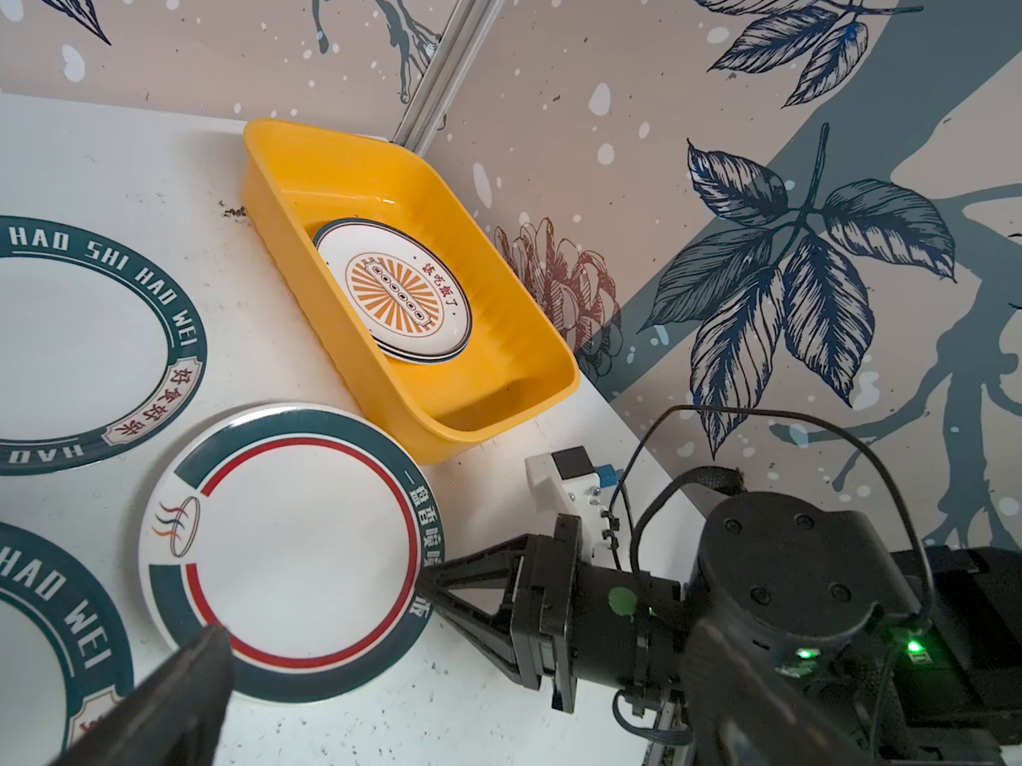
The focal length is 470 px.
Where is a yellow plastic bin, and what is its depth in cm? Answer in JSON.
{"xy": [321, 176], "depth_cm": 52.4}
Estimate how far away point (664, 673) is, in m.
0.232
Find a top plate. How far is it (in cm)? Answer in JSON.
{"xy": [400, 287], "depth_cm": 50.6}
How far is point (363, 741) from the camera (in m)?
0.266
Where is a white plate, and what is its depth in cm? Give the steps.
Position in the image: (288, 537)
Opposite edges: (173, 461), (415, 639)
Apparent span = √((415 - 173)² + (639 - 461)²) = 300 px
Actual span ≈ 18.2 cm
Depth = focal length · actual span / apparent span = 470 · 18.2 / 300 = 28.5 cm
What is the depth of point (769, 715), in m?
0.071
